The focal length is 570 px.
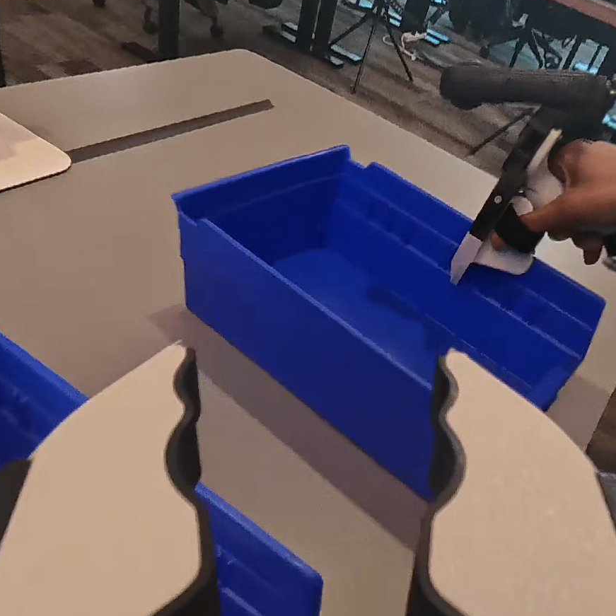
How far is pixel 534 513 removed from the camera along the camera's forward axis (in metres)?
0.078

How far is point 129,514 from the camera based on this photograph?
0.077m

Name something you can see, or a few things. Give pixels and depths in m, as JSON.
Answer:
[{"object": "empty bin", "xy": [348, 276], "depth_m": 0.583}]

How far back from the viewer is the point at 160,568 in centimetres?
6.9

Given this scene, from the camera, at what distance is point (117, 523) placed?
2.98 inches

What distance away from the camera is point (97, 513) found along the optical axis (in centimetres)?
7.7

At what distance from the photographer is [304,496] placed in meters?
0.372

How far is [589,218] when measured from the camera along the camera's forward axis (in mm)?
439
